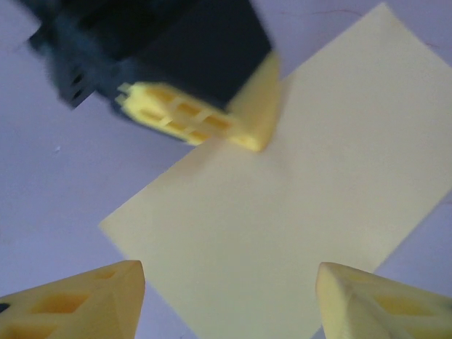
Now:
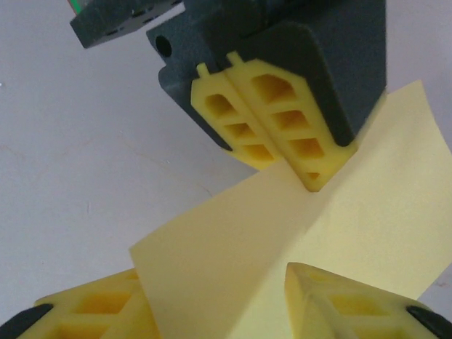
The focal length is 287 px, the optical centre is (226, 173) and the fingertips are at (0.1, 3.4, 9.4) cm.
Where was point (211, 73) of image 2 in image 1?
[126, 98]
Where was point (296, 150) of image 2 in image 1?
[215, 126]
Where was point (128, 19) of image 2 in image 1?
[74, 84]
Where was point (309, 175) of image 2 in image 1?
[240, 140]
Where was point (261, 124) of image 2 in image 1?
[179, 117]
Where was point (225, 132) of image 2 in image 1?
[172, 130]
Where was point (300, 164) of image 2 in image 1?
[227, 134]
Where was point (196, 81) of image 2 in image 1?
[123, 108]
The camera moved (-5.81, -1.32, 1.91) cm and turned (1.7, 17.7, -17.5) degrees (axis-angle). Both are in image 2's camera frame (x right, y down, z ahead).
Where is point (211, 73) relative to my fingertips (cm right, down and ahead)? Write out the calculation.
In image 1: (126, 98)
Lens distortion: small
Without the rotation = (126, 98) rotated by (-1.7, -17.7, 17.5) degrees = (47, 50)
Shift in x = 47 - 211 = -164 px
Pixels from centre = 47 - 226 = -179 px
Depth = (focal length × move right - pixels from centre × move ahead) / shift = (287 × (-5.81) - (-179) × 1.91) / (-164) = (-1667.47 - (-341.89)) / (-164) = -1325.58 / (-164) = 8.1 cm
Right of the camera = (x - centre x) × depth / focal length = (211 - 226) × 8.1 / 287 = -0.4 cm
Down from the camera = (y - centre y) × depth / focal length = (73 - 173) × 8.1 / 287 = -2.8 cm
From the fingertips = (right, down, depth) - fingertips = (-0.4, -2.8, 8.1) - (0.1, 3.4, 9.4) = (-0.5, -6.2, -1.3) cm
Between the fingers? no
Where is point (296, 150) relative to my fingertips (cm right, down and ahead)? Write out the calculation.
In image 1: (215, 126)
Lens distortion: small
Without the rotation = (215, 126) rotated by (-1.7, -17.7, 17.5) degrees = (138, 117)
Shift in x = 138 - 296 = -158 px
Pixels from centre = 138 - 226 = -88 px
Depth = (focal length × move right - pixels from centre × move ahead) / shift = (287 × (-5.81) - (-88) × 1.91) / (-158) = (-1667.47 - (-168.08)) / (-158) = -1499.39 / (-158) = 9.5 cm
Right of the camera = (x - centre x) × depth / focal length = (296 - 226) × 9.5 / 287 = 2.3 cm
Down from the camera = (y - centre y) × depth / focal length = (150 - 173) × 9.5 / 287 = -0.8 cm
From the fingertips = (right, down, depth) - fingertips = (2.3, -0.8, 9.5) - (0.1, 3.4, 9.4) = (2.2, -4.2, 0.1) cm
Between the fingers? no
